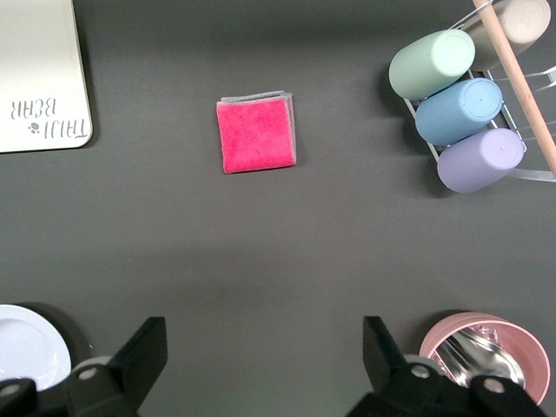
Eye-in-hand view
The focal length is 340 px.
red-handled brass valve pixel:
no red-handled brass valve in view
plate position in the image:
(30,343)
